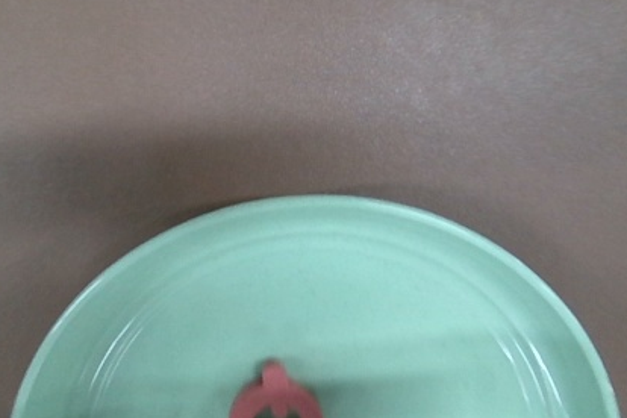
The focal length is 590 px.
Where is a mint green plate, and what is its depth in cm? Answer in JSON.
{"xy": [435, 350], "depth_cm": 20.0}
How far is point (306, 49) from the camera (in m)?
0.18
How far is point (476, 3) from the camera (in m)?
0.18
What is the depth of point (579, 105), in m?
0.19
